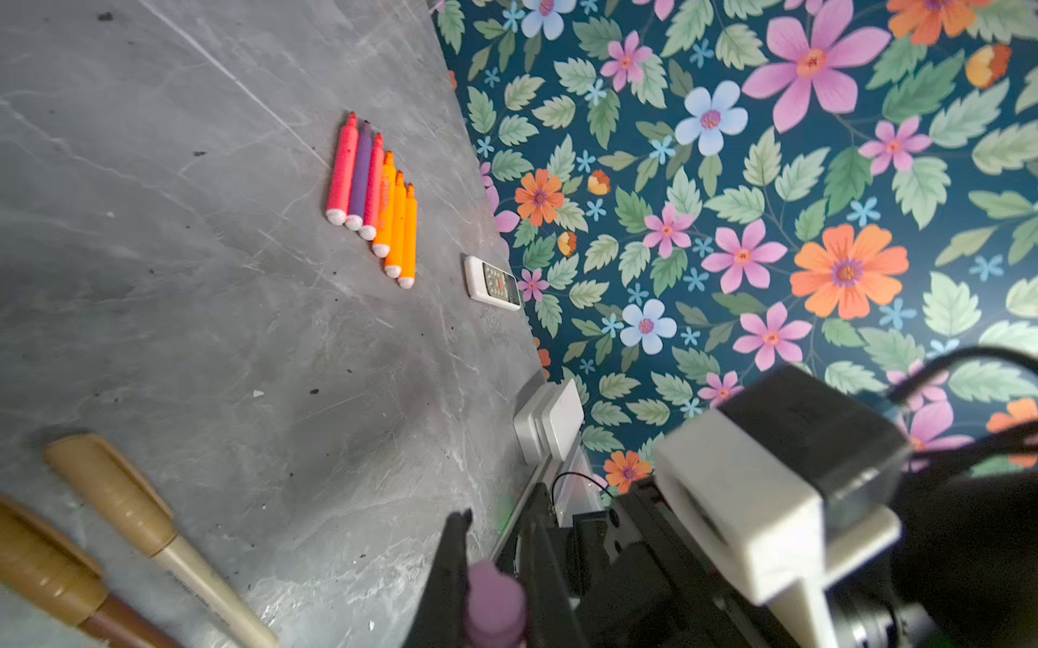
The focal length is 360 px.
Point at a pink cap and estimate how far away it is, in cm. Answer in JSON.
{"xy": [495, 611], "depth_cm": 6.7}
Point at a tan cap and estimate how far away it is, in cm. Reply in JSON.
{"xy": [110, 482], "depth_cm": 15.0}
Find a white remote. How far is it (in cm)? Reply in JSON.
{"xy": [492, 284], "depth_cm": 50.1}
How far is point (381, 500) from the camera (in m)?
0.278
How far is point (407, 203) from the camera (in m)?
0.378
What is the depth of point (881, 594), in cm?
13.4
